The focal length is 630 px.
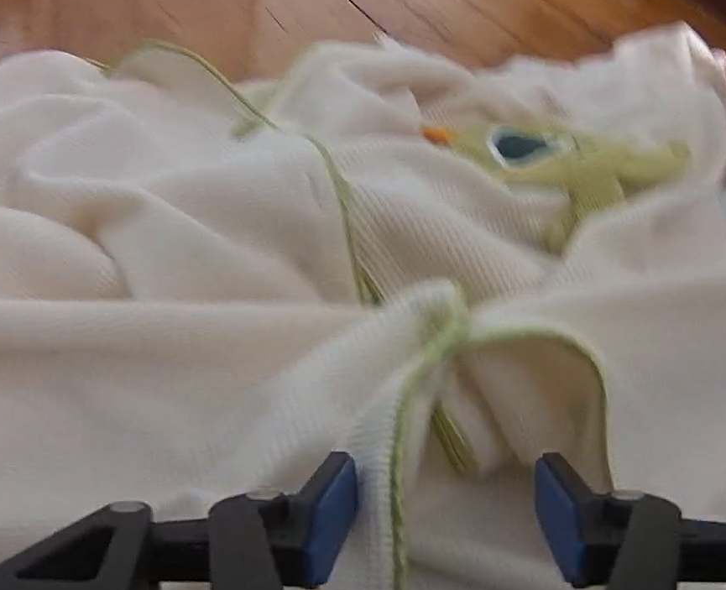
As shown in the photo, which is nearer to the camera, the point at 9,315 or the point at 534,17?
the point at 9,315

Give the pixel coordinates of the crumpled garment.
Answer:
(232,272)

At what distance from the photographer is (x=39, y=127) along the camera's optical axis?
0.874ft

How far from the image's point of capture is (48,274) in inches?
7.62

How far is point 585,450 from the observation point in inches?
6.86

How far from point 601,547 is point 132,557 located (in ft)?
0.237

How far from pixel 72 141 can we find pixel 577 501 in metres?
0.223

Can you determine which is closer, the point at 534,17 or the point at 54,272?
the point at 54,272

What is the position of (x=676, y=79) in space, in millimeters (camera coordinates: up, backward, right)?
(187, -457, 256)

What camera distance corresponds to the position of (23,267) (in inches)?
7.57

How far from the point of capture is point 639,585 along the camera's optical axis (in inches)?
2.72

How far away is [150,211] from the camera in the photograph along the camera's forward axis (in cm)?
19.4

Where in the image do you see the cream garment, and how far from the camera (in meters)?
[180,272], 0.192 meters

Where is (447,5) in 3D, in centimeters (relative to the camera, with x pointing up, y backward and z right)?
(28.6, -56.7, 7.6)

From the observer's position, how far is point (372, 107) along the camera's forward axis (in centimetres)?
31.2

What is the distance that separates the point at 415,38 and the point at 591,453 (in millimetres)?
414

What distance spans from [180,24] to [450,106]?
24.3cm

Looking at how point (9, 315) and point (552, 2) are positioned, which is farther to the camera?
point (552, 2)

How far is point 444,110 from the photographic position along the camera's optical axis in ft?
1.150
